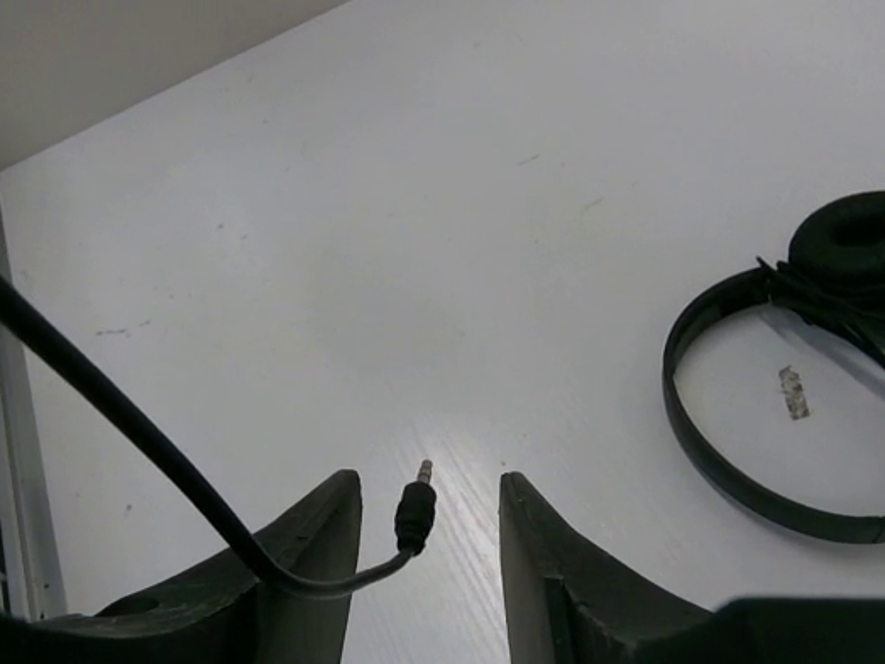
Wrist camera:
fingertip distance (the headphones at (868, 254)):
270 mm
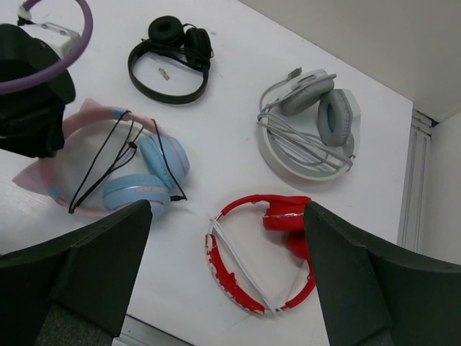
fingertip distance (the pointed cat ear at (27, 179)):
384 mm
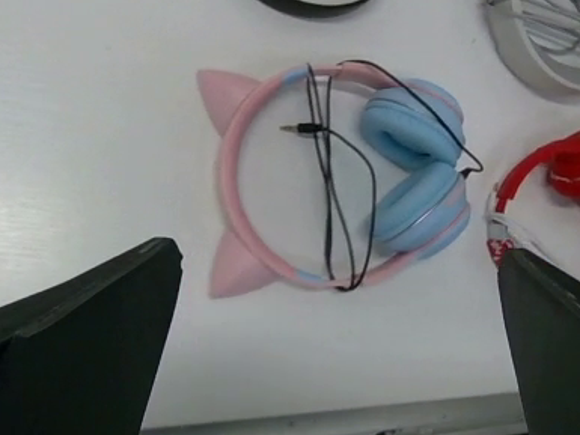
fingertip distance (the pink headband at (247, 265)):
307 mm
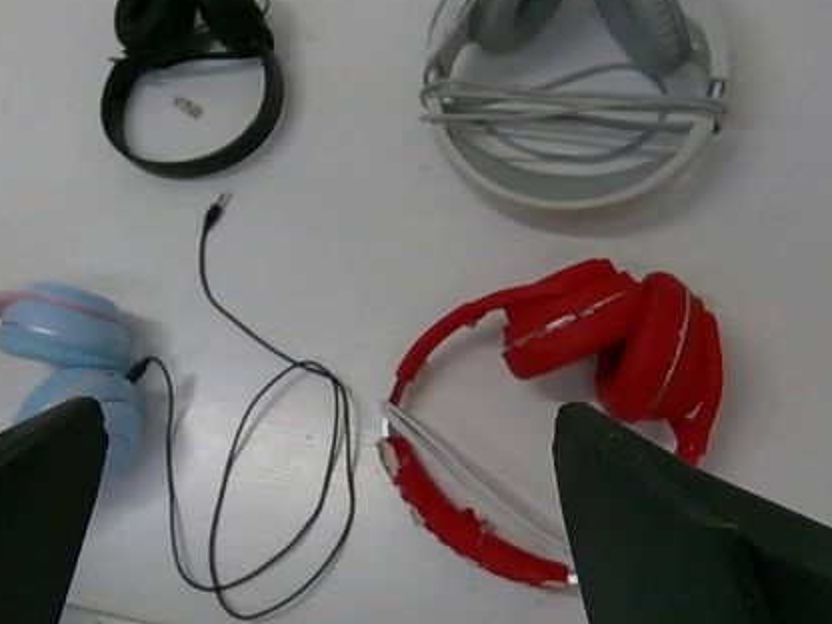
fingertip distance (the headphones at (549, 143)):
442 mm
